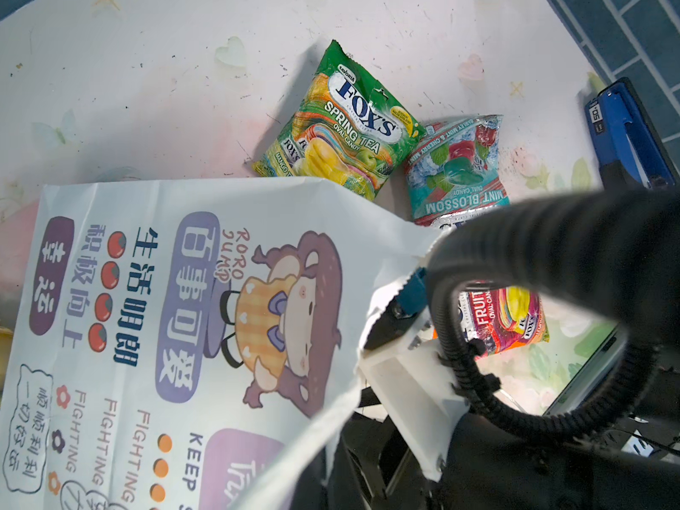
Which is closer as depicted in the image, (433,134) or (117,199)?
(117,199)

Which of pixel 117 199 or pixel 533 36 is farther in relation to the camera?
pixel 533 36

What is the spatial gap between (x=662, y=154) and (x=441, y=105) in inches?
10.61

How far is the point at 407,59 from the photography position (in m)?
0.376

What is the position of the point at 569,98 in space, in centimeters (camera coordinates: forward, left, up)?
(42.9, -31.4, 19.9)

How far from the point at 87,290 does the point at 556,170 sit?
522 millimetres

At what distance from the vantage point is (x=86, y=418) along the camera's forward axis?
0.432 feet

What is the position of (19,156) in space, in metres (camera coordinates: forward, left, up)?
(0.272, 0.314, 0.091)

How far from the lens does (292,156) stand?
295mm

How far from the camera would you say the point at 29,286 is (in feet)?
0.558

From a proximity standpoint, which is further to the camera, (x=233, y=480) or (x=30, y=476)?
(x=30, y=476)

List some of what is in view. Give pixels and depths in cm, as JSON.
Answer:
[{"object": "white paper bag", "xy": [174, 309], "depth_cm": 13.5}, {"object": "yellow-green packet", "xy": [337, 128], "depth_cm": 30.3}]

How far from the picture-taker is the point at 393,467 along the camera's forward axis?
0.150 meters

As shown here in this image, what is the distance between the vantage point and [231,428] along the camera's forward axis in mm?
119

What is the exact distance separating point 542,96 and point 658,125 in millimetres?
194

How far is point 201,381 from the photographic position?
126mm

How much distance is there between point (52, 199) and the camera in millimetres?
181

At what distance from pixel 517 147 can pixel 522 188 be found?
0.051 m
